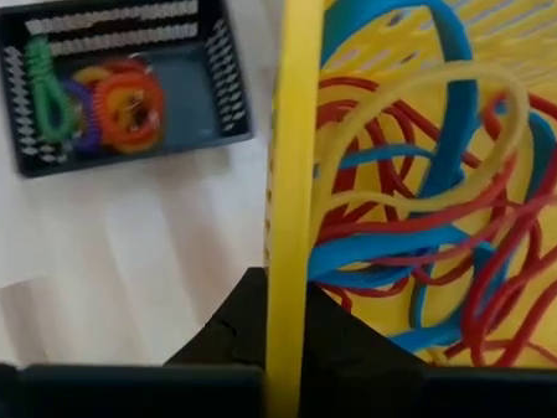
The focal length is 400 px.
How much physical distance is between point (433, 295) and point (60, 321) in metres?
0.247

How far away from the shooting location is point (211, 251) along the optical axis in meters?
0.308

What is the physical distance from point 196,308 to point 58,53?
21.8 cm

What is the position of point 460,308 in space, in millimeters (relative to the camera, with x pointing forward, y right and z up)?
(189, 80, -44)

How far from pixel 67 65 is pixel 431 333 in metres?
0.303

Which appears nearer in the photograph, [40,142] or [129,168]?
[40,142]

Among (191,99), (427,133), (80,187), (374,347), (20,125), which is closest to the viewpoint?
(374,347)

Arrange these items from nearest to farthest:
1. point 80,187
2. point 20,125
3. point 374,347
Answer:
point 374,347, point 20,125, point 80,187

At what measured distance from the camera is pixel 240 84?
0.920 feet

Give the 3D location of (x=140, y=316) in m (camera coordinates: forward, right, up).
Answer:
(0.290, -0.103, -0.080)

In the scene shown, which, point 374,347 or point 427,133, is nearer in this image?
point 374,347

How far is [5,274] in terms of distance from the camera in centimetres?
27.0

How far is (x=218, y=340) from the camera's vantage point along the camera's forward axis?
0.210 ft

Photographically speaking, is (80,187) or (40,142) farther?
(80,187)

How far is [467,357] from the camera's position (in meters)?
0.189

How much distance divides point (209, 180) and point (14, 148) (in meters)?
0.136

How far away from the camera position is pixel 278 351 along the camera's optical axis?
64 mm

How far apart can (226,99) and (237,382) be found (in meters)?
0.287

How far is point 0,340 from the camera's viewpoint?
26.4 cm

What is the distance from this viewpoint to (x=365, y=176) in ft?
0.599

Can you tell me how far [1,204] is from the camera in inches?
10.83

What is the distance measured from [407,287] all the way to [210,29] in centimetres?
23.3

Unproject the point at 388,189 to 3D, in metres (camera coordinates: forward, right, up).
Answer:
(0.184, 0.048, 0.009)
